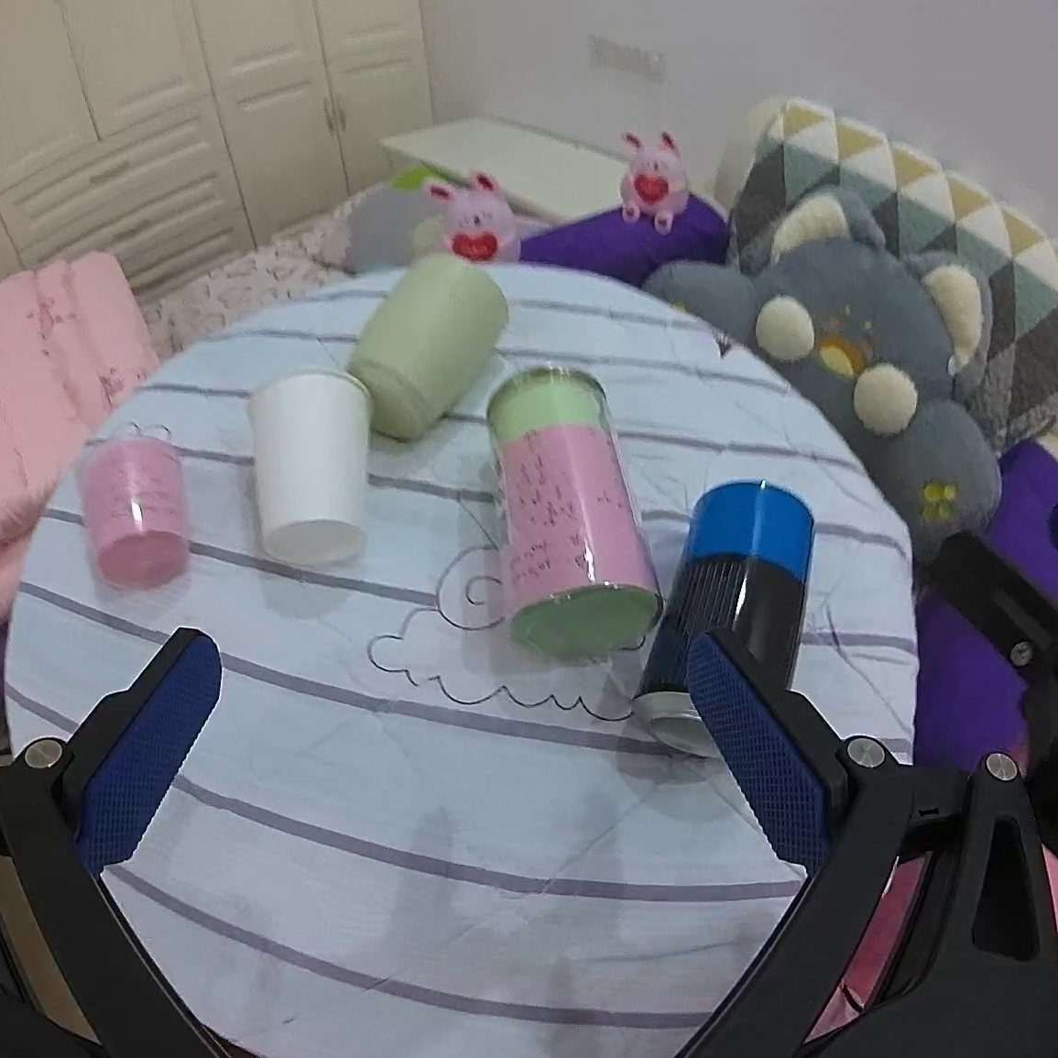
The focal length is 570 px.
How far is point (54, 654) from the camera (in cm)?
26.0
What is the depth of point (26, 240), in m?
1.317
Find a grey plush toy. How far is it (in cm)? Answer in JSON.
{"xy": [877, 336], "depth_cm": 58.4}
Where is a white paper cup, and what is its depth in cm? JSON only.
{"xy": [312, 419], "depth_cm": 28.1}
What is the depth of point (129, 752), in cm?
7.0
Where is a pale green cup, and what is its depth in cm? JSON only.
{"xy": [429, 340], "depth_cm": 32.1}
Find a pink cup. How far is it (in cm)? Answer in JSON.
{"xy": [134, 497], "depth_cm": 27.0}
